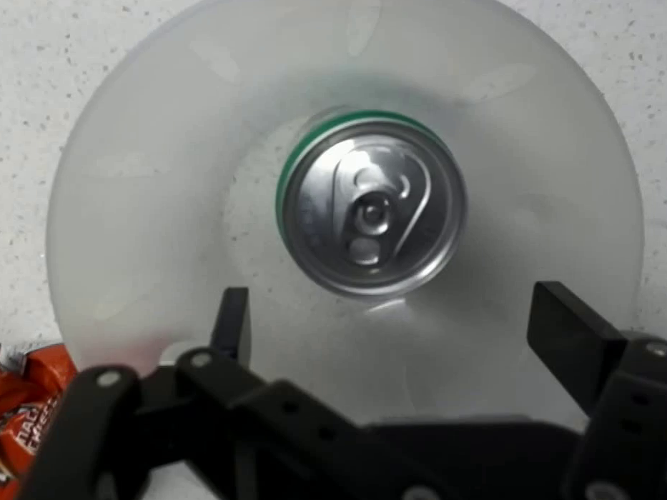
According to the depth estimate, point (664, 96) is 25.8 centimetres from the camera.
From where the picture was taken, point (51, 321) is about 27.4 centimetres away.
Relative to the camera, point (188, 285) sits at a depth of 25.5 centimetres.
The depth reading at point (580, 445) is 8.4 centimetres.
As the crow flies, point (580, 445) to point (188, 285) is 20.4 centimetres.
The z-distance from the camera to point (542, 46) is 23.9 centimetres.
